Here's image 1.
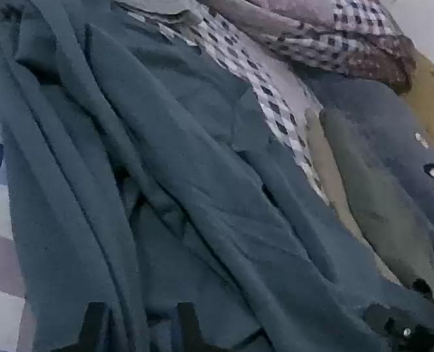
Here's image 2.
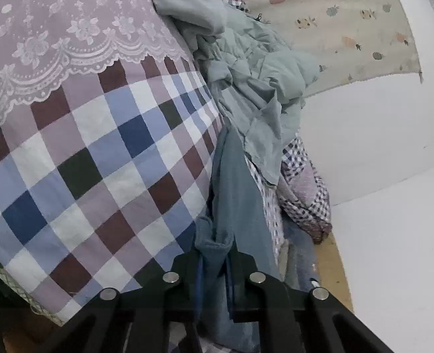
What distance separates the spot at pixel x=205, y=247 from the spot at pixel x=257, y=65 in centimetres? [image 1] ~66.2 cm
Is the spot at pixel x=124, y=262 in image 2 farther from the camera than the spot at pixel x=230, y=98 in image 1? nope
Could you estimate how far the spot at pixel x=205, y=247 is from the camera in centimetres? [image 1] ~20.9 cm
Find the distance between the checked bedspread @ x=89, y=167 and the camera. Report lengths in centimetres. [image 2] ~10.9 cm
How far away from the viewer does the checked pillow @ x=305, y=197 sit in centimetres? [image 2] ~116.5 cm
